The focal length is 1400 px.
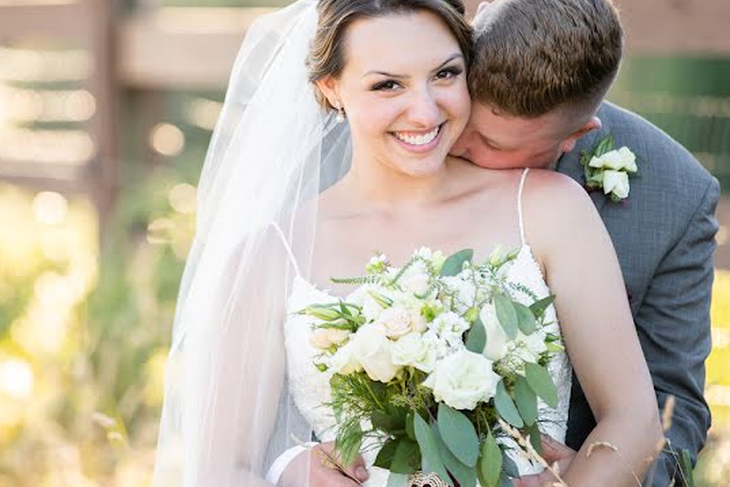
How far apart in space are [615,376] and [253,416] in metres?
0.75

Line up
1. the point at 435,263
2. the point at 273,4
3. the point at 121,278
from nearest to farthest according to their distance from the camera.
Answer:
the point at 435,263, the point at 121,278, the point at 273,4

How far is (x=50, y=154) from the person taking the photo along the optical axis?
822cm

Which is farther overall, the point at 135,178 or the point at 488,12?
the point at 135,178

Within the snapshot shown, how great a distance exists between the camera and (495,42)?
286 centimetres

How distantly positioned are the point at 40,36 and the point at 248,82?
4.07 metres

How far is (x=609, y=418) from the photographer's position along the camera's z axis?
2.83m

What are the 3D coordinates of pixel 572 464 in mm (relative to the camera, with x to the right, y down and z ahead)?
(416, 442, 2849)

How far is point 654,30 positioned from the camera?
504 centimetres

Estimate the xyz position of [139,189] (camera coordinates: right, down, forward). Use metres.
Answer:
(-1.08, -0.26, 6.69)

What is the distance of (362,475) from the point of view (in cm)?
287

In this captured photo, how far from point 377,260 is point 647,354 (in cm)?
82

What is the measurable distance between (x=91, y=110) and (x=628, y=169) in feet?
14.8

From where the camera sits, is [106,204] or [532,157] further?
[106,204]

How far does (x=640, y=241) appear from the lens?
3122mm

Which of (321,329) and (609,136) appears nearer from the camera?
(321,329)

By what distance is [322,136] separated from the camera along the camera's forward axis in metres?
3.29

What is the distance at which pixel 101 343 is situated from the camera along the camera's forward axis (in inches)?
217

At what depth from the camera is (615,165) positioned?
3.07 m

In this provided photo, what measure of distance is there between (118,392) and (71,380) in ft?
1.26

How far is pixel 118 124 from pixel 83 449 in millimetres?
2791

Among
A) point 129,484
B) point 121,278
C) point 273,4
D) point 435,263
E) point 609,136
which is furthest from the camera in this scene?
point 273,4

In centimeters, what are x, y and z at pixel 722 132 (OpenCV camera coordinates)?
(215, -67, 858)
